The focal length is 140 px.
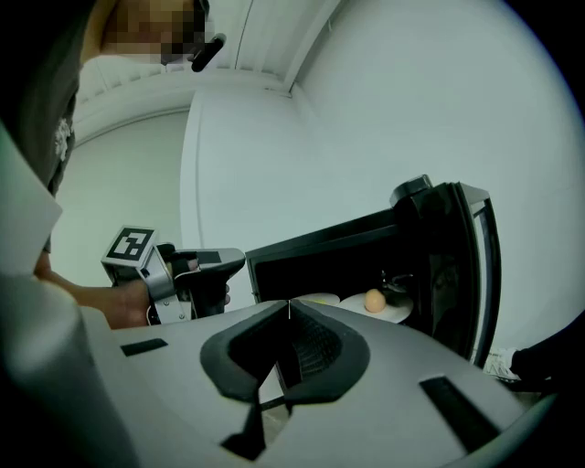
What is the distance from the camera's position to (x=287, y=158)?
39.31 inches

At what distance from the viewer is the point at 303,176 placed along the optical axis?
100.4 centimetres

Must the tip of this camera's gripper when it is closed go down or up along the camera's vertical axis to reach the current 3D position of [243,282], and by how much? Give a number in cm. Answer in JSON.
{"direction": "down", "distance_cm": 21.8}

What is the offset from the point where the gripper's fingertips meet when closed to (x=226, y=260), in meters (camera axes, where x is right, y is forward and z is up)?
(-0.092, 0.084, 0.012)

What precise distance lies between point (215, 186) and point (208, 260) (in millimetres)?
769

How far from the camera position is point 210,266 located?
0.17m

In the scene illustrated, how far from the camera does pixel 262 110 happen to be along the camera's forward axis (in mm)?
1056

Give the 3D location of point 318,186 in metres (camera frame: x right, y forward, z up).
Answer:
(0.194, 1.034, 0.362)

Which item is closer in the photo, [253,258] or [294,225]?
[253,258]

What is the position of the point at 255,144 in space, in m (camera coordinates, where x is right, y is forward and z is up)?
(-0.290, 0.930, 0.669)

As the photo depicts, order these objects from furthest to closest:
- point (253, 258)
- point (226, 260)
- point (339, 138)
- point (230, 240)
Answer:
point (339, 138) → point (230, 240) → point (253, 258) → point (226, 260)

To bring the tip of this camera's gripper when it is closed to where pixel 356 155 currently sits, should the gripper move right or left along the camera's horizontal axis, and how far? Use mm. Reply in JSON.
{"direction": "right", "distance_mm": 436}

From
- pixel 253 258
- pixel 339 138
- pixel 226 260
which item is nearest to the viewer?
pixel 226 260

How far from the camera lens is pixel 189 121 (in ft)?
2.52

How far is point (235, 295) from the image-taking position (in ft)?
2.17

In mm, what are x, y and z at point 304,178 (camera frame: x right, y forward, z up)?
(85, 1004, 408)

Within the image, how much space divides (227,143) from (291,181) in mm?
561

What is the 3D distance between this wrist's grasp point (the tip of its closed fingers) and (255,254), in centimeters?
23.5

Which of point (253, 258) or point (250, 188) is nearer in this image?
point (253, 258)

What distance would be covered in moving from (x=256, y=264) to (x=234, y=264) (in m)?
0.14

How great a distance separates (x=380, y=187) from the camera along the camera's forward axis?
0.74m

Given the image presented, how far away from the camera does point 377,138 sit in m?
0.67

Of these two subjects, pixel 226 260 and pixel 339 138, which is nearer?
pixel 226 260

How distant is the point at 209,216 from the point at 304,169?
0.76 m

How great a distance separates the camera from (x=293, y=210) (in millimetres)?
908

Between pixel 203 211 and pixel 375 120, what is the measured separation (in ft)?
3.84

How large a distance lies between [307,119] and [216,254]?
4.949ft
